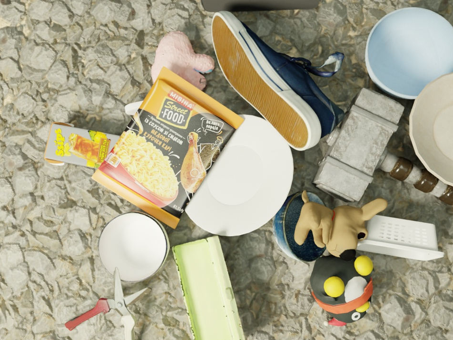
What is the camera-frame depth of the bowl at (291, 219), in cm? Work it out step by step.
Opposite edges: (301, 191), (301, 261)
True span across the line of sight ≈ 11.4 cm
Span in the image = 261 − 191 = 70 px
Focal length ≈ 440 px
Distance = focal length × true span ÷ span in the image = 440 × 11.4 ÷ 70 = 71.7 cm
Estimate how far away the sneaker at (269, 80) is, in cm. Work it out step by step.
Opposite edges: (215, 13), (332, 130)
True span across the line of sight ≈ 27.5 cm
Span in the image = √((332 − 215)² + (130 − 13)²) = 165 px
Distance = focal length × true span ÷ span in the image = 440 × 27.5 ÷ 165 = 73.3 cm
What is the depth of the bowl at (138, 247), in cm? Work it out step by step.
Opposite edges: (98, 247), (169, 247)
True span across the line of sight ≈ 12.0 cm
Span in the image = 169 − 98 = 71 px
Distance = focal length × true span ÷ span in the image = 440 × 12.0 ÷ 71 = 74.4 cm
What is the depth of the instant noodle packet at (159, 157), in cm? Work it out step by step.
Opposite edges: (204, 93), (132, 203)
True span across the line of sight ≈ 22.0 cm
Span in the image = √((204 − 132)² + (203 − 93)²) = 131 px
Distance = focal length × true span ÷ span in the image = 440 × 22.0 ÷ 131 = 73.9 cm
